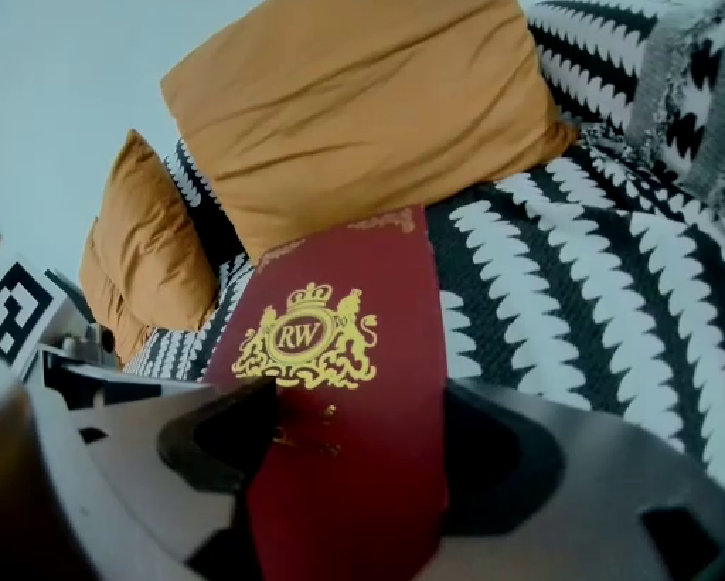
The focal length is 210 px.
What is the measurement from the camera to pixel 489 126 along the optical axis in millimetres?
164

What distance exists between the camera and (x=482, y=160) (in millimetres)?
184

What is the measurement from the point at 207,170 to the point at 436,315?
0.346 metres

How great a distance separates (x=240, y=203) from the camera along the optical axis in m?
0.257

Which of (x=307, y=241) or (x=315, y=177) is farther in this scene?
(x=315, y=177)

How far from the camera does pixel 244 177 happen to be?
23.0 cm

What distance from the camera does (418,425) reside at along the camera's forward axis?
6.9 cm

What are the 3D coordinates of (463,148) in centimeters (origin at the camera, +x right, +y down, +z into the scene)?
(10.4, -14.1, 17.9)

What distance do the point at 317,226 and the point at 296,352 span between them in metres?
0.186

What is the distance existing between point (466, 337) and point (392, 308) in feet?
0.242

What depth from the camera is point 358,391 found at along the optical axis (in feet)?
0.277

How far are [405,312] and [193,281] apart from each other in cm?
37.5

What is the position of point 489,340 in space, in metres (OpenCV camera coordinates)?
(0.084, 0.034, 0.131)

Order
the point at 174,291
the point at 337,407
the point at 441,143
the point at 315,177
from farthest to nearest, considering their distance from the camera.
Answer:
the point at 174,291 > the point at 315,177 > the point at 441,143 > the point at 337,407

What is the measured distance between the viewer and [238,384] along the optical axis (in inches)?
2.83

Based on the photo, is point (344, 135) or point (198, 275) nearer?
point (344, 135)

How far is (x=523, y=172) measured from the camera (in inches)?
7.39

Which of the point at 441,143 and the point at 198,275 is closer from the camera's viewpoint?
the point at 441,143

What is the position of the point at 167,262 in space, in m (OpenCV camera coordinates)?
(-0.322, -0.040, 0.275)

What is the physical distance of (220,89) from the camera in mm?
161

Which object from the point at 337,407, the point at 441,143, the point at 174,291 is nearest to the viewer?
the point at 337,407

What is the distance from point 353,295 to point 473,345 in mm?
90

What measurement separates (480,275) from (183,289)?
419mm
